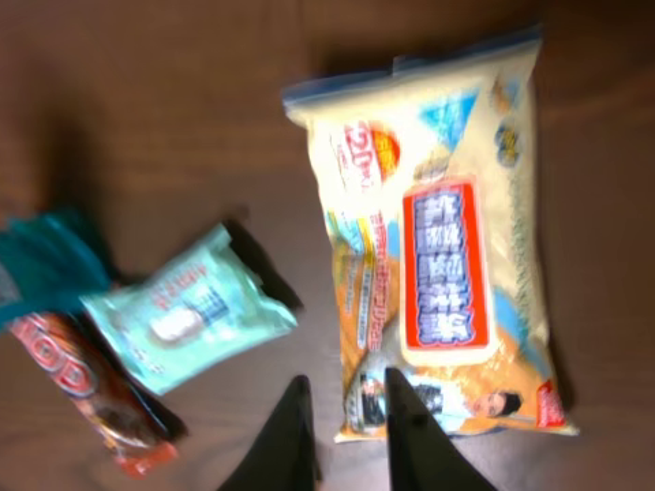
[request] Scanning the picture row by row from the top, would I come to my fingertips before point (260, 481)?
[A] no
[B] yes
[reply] [B] yes
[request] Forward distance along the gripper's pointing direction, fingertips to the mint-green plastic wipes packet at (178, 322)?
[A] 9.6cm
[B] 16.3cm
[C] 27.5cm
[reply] [B] 16.3cm
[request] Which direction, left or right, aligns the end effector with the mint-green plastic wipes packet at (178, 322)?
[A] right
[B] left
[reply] [B] left
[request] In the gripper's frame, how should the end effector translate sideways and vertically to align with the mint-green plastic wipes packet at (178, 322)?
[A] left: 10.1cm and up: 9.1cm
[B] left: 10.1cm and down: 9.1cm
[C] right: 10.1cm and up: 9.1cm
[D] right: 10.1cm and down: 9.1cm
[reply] [B] left: 10.1cm and down: 9.1cm
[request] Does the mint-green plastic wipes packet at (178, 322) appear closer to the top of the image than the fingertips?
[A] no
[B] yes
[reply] [B] yes
